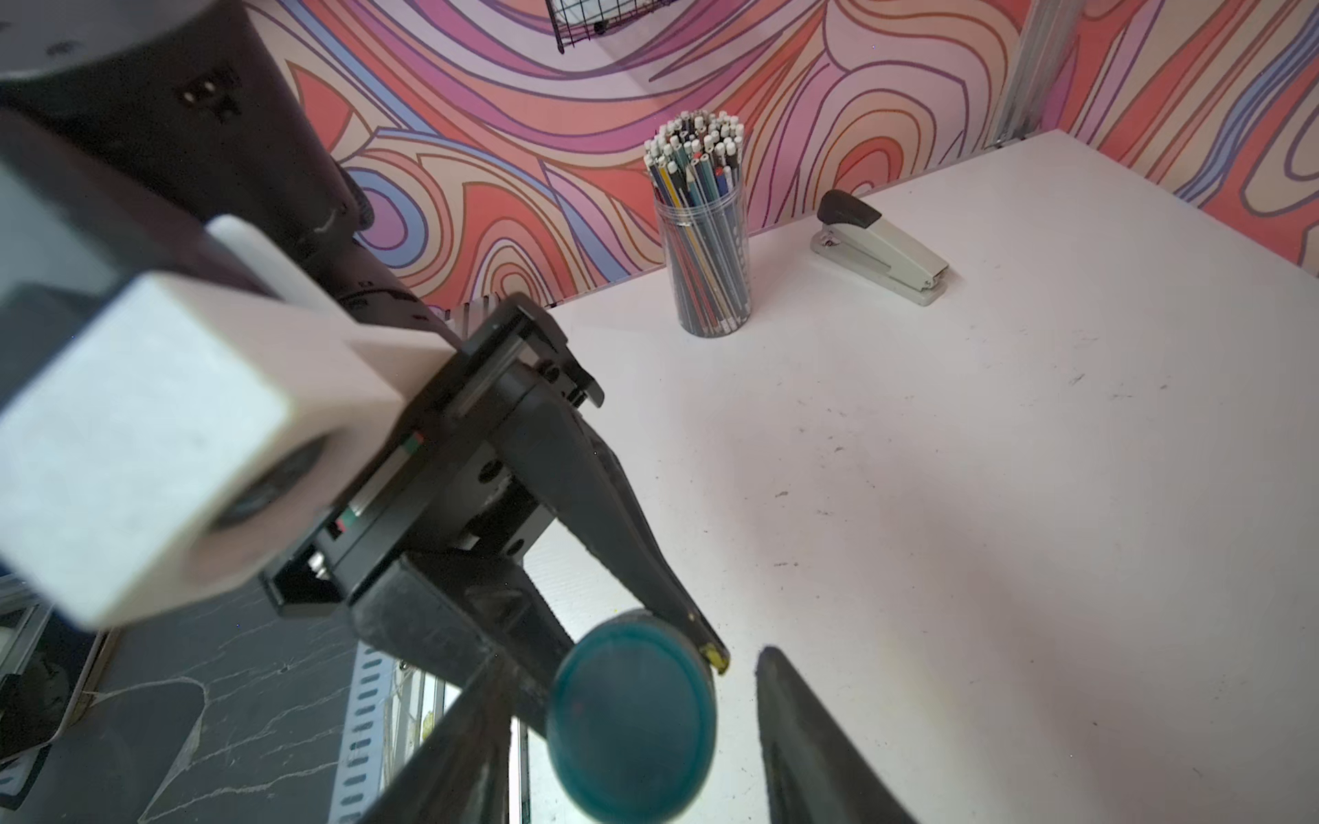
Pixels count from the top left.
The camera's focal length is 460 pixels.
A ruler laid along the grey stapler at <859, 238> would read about 5.7 inches.
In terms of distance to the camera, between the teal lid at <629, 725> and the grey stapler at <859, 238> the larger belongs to the grey stapler.
